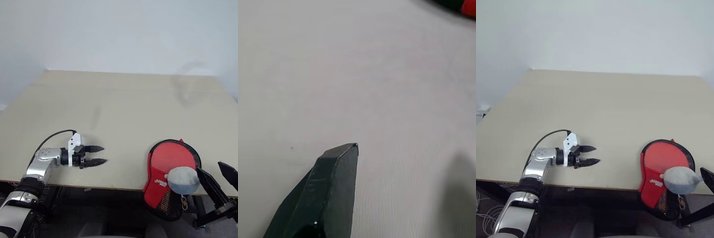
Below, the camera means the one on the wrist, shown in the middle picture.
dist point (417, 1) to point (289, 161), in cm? 17.8 centimetres
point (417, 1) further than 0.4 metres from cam no
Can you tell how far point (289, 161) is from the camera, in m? 0.116 metres
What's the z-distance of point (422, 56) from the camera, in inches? 6.7 inches
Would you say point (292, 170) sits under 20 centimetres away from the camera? yes
